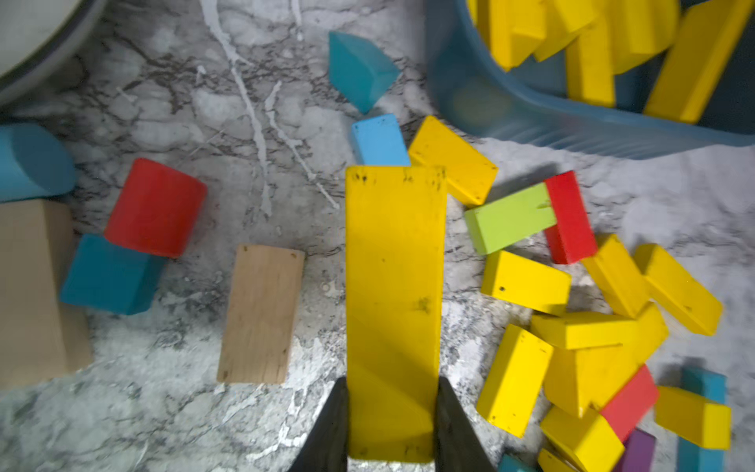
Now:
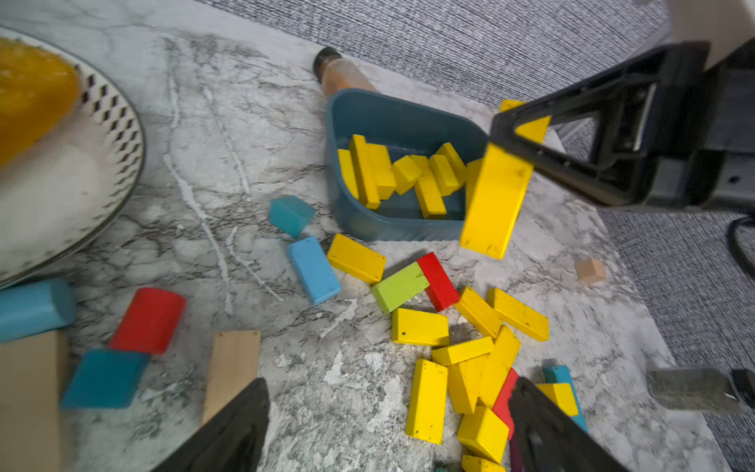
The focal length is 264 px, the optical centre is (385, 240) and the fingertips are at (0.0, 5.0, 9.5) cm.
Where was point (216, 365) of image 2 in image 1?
[239, 290]
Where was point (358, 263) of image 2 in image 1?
[454, 171]
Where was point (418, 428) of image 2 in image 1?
[496, 414]
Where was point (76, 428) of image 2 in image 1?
[92, 321]
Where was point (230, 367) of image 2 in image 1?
[257, 296]
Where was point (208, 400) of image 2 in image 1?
[227, 333]
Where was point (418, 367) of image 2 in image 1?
[510, 335]
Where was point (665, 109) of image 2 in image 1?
out of view
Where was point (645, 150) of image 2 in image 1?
out of view
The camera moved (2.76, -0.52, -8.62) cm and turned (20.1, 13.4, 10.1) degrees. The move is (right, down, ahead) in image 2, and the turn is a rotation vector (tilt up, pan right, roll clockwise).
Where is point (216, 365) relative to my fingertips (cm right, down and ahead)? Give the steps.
Match in image 1: (239, 290)
Lens distortion: small
Without the rotation = (239, 290) rotated by (-20.1, -13.4, -10.1) degrees = (130, 465)
Parallax in y = 465 - 365 = 100 px
Pixels from centre = 465 - 240 = 225 px
Depth = (focal length * move down - pixels from centre * move ahead) / parallax = (264 * (-0.52) - 225 * (-8.62)) / 100 = (-137.28 - (-1939.5)) / 100 = 1802.22 / 100 = 18.0 cm
Right of the camera ≈ -11.6 cm
Down from the camera ≈ 8.0 cm
From the fingertips = (right, down, depth) - fingertips = (-11.6, 8.0, 18.0) - (0.0, 5.0, 9.5) = (-11.6, 3.0, 8.5) cm
Would the fingertips close on that exact spot? no
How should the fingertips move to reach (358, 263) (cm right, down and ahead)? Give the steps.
Match in image 1: (454, 171)
Lens distortion: small
Without the rotation = (454, 171) rotated by (-20.1, -13.4, -10.1) degrees = (385, 261)
Parallax in x = 385 - 358 = 27 px
Pixels from centre = 385 - 385 = 0 px
Depth = (focal length * move right - pixels from centre * move ahead) / parallax = (264 * 2.76 - 0 * (-8.62)) / 27 = (728.64 - 0) / 27 = 728.64 / 27 = 27.0 cm
Right of the camera ≈ -2.7 cm
Down from the camera ≈ 2.2 cm
From the fingertips = (right, down, depth) - fingertips = (-2.7, 2.2, 27.0) - (0.0, 5.0, 9.5) = (-2.7, -2.8, 17.5) cm
Would the fingertips close on that exact spot? no
